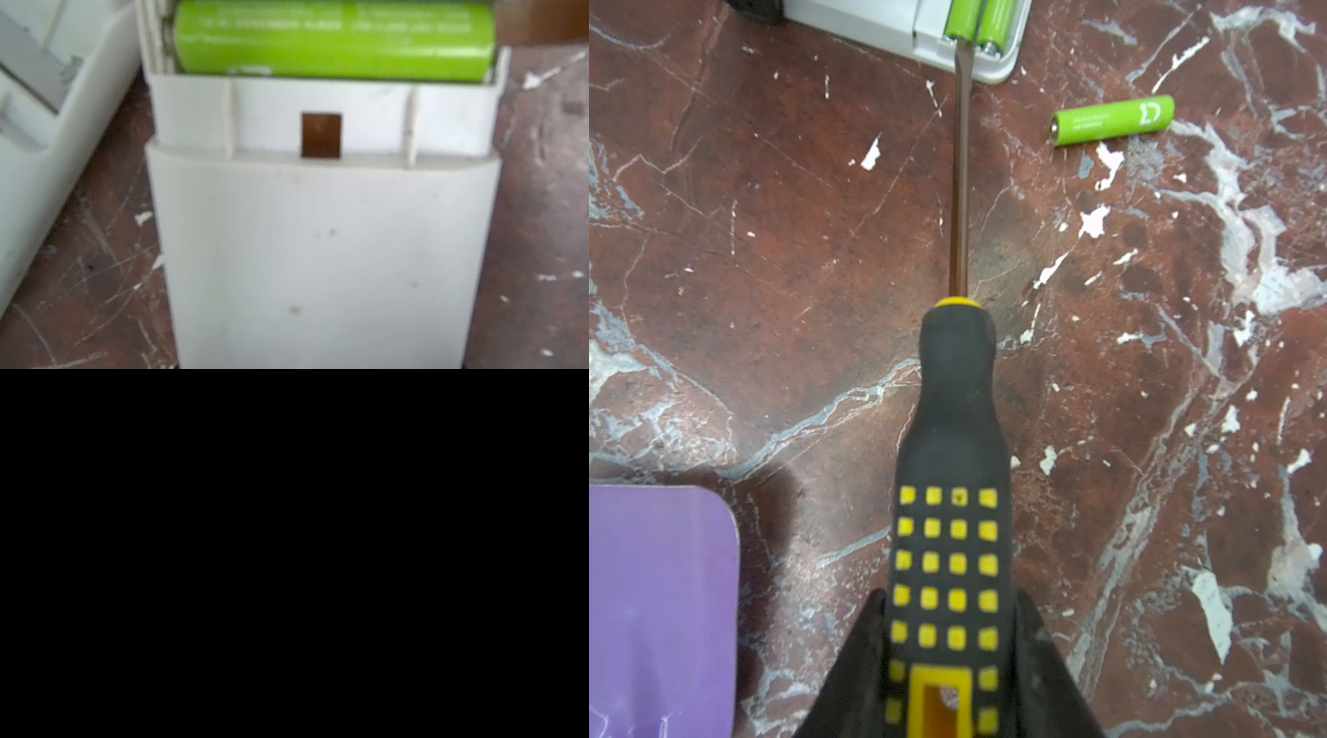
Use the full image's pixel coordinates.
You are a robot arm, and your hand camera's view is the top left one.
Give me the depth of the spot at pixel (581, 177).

Roughly 69 millimetres

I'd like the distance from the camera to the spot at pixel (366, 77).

Roughly 60 millimetres

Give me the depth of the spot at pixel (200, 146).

Roughly 66 millimetres

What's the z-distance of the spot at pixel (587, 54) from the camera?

Roughly 61 millimetres

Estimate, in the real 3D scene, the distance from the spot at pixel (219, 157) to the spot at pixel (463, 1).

Roughly 41 millimetres

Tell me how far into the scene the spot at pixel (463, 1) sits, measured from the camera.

Roughly 56 millimetres

